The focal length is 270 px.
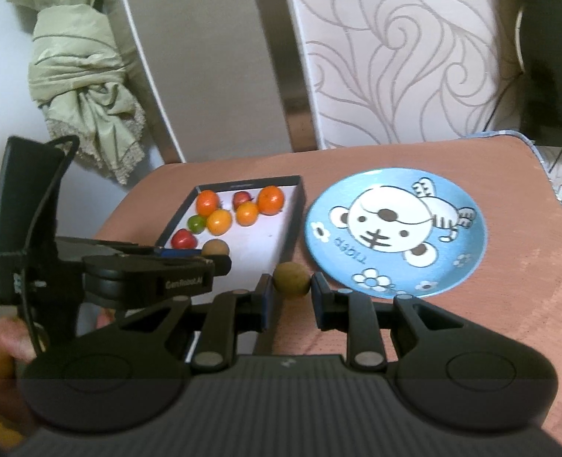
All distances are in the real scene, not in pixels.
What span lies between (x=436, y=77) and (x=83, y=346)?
24.96 inches

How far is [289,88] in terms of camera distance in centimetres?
47.1

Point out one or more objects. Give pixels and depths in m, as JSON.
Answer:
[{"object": "green cloth", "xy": [82, 89], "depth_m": 0.419}, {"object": "orange-brown table", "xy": [514, 281], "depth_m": 0.211}, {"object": "blue tiger plate", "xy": [396, 233], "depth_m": 0.303}, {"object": "patterned panel", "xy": [396, 60], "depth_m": 0.438}]

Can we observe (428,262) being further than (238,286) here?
No

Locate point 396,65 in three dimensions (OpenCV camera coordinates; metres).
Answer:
(0.230, -0.325, 0.445)

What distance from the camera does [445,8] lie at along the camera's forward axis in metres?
0.327

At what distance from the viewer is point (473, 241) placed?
0.242m

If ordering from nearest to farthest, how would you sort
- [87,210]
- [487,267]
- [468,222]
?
[487,267], [468,222], [87,210]

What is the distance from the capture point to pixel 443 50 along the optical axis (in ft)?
1.288

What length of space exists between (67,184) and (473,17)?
3.278 ft

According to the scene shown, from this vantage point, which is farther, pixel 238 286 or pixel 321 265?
pixel 238 286

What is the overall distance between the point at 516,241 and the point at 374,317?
11.99 inches

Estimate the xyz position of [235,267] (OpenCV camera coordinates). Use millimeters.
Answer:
(-55, 47, 327)

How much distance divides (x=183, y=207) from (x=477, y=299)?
1.296ft

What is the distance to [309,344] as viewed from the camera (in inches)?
9.28

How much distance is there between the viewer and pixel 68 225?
1.784ft

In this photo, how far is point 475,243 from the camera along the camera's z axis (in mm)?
238

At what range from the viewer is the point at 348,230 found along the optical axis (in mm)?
324
